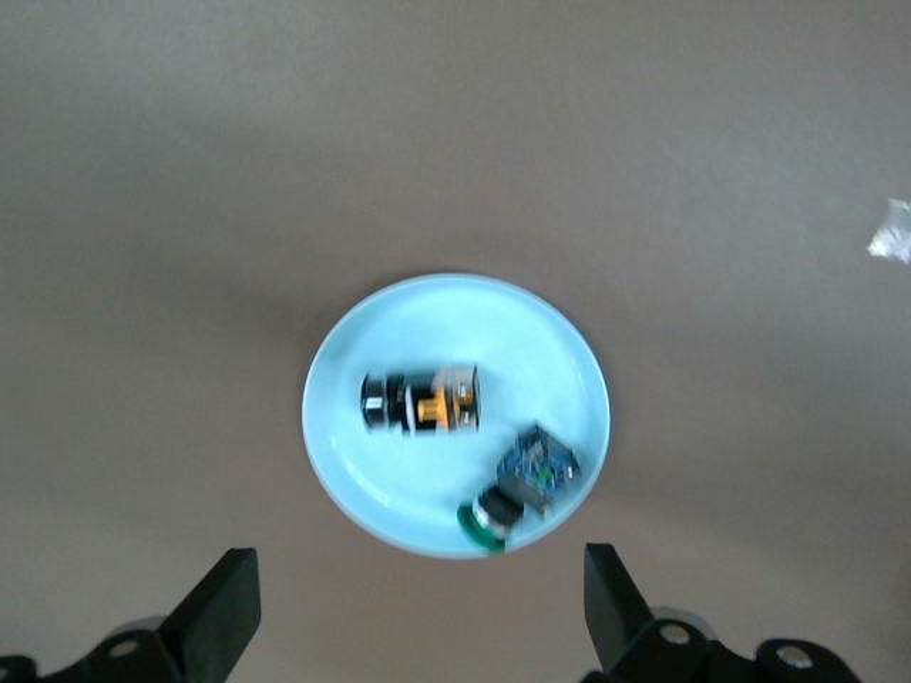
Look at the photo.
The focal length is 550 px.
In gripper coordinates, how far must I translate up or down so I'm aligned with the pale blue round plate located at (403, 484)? 1.8 inches down
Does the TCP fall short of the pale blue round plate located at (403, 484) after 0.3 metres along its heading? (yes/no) No
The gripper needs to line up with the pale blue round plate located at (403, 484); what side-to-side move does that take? 1.1 inches left
